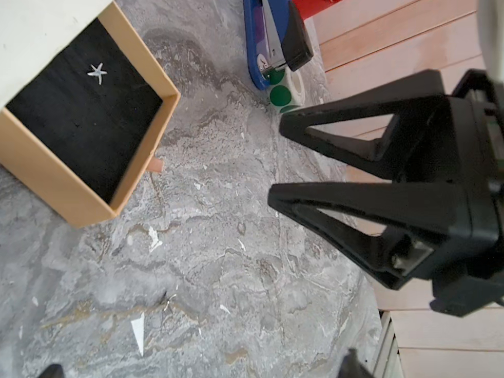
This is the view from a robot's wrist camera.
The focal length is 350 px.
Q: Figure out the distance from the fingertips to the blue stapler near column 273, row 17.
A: 35.4 centimetres
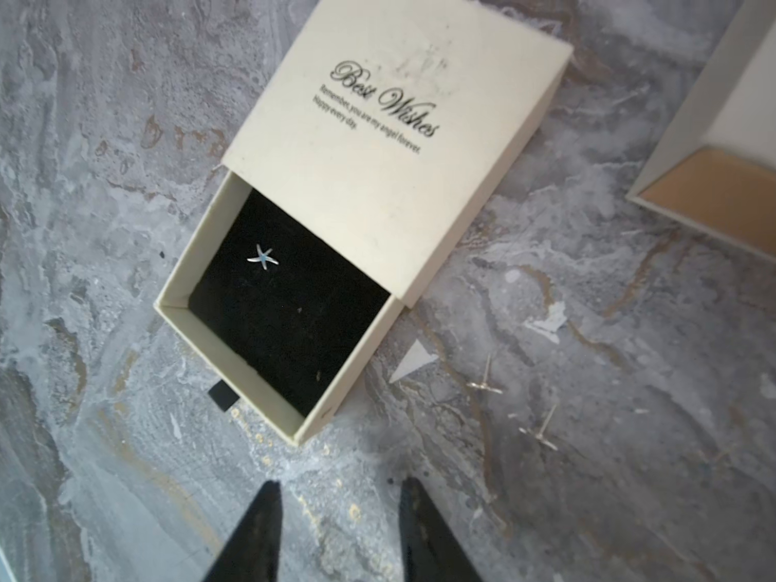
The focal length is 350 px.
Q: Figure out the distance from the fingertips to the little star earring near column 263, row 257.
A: 8.9 centimetres
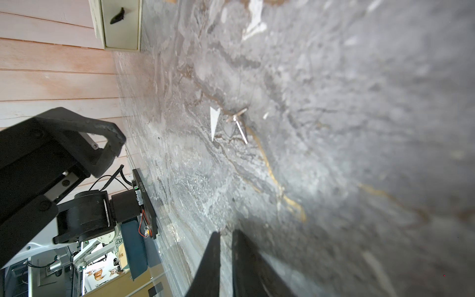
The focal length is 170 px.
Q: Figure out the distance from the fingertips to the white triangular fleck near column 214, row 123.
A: 6.4 centimetres
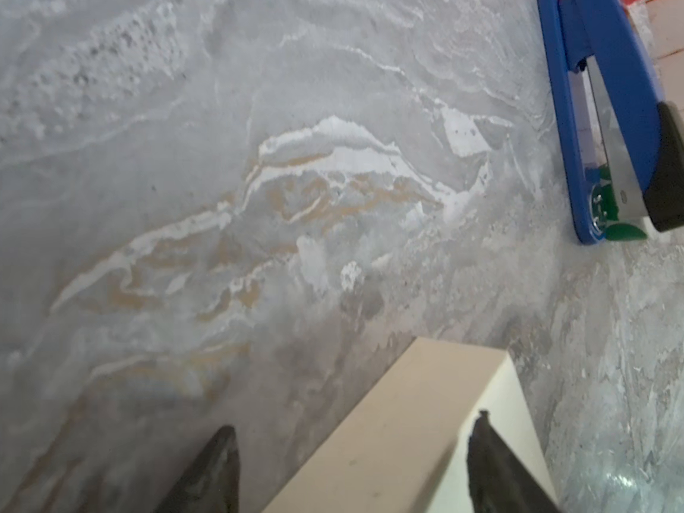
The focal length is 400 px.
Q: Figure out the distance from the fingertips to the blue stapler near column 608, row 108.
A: 23.0 centimetres
